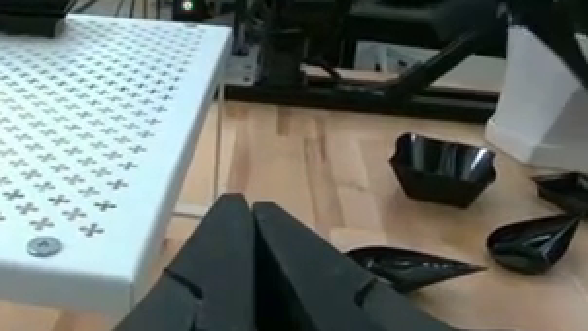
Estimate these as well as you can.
1. Estimate depth: the surface at x=100, y=45. Reply in plain English.
From the viewpoint of this photo, the surface at x=100, y=45 is 37.2 cm away.
2. The surface at x=534, y=312 vs the surface at x=583, y=182, which is nearer the lens? Reply in plain English.
Depth-wise, of the surface at x=534, y=312 and the surface at x=583, y=182, the nearer is the surface at x=534, y=312.
3. Which one is closer to the lens, the surface at x=429, y=250 or the surface at x=51, y=6, in this image? Reply in plain English.
Comparing the surface at x=429, y=250 with the surface at x=51, y=6, the nearer to the camera is the surface at x=51, y=6.
4. How far away from the viewer does the surface at x=553, y=121 sit? Reply in plain English.
The camera's distance to the surface at x=553, y=121 comes out to 66.8 cm.
